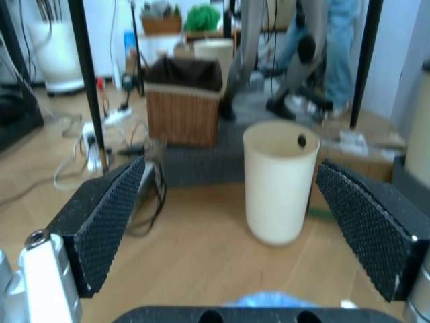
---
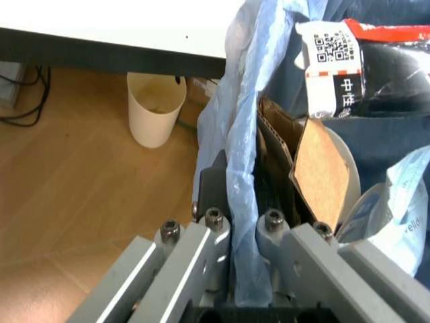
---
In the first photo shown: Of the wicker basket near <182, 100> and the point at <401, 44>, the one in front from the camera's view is the wicker basket near <182, 100>.
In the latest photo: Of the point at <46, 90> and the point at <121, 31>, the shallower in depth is the point at <121, 31>.
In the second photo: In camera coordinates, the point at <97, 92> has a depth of 98 cm.
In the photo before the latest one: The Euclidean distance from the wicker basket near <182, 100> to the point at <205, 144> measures 17 cm.
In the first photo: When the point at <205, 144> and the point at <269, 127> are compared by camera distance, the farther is the point at <205, 144>.
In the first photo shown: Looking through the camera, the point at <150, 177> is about 95 cm away.
